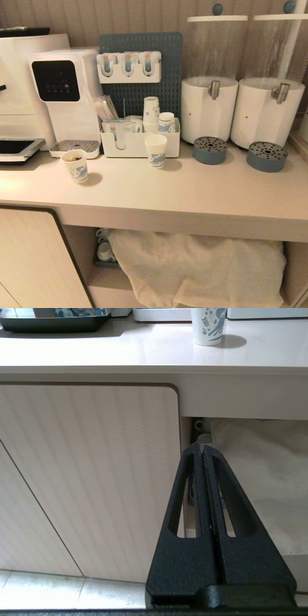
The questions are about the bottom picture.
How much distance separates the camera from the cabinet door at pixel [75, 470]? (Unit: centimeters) Around 69 cm.
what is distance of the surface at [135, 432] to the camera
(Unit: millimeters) Depth: 571 mm.
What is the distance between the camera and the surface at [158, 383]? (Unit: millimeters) 498 mm from the camera.
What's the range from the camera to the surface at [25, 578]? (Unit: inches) Depth: 47 in.
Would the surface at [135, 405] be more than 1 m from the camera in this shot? No
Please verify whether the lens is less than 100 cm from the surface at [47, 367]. Yes
